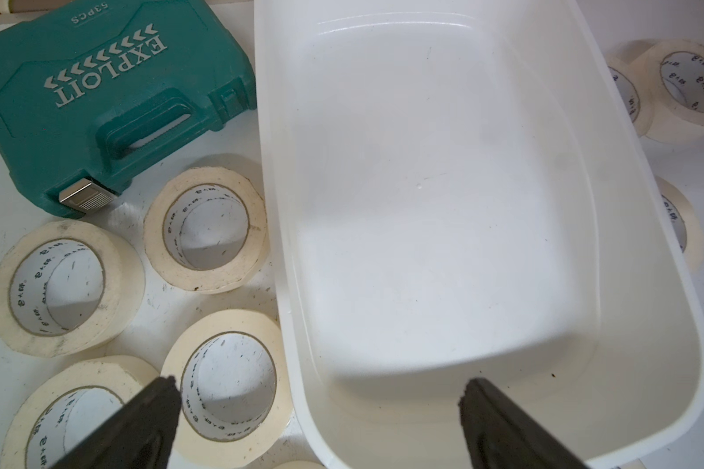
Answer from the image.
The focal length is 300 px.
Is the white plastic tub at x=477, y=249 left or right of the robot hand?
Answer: right
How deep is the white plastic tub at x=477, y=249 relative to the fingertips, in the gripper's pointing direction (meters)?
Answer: 0.214 m
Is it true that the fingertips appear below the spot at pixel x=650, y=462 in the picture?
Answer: no
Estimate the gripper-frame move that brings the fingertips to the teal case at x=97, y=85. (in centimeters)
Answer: left: 22.0 cm, up: 7.2 cm, forward: 25.6 cm
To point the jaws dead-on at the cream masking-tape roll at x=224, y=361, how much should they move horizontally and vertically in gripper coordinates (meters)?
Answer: left: 0.094 m, down: 0.151 m
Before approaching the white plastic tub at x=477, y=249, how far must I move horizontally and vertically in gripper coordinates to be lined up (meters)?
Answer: right: 0.170 m, down: 0.079 m
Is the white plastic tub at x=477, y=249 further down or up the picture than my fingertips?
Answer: up
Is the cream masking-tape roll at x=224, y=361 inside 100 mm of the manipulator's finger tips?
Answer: no
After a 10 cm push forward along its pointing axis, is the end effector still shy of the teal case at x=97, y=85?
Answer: yes
